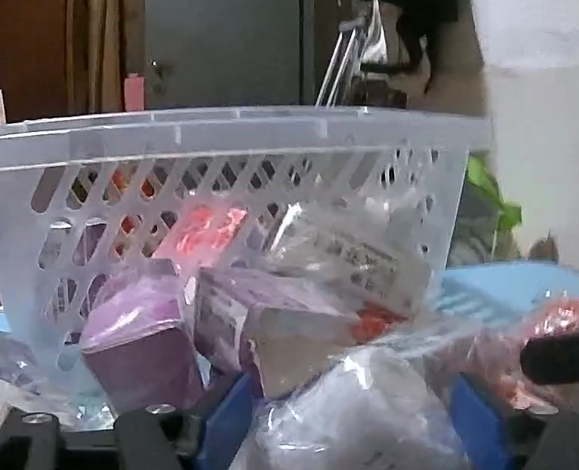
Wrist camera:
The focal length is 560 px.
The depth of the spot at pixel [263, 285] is 0.206 m.
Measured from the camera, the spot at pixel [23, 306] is 0.252 m away.
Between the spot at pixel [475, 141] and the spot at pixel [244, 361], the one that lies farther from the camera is the spot at pixel [475, 141].
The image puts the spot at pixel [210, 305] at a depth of 0.194 m.
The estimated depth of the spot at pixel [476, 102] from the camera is 1.289 m.
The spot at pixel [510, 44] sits 1.126 m from the camera.
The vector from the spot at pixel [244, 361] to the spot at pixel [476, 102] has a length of 1.257 m.
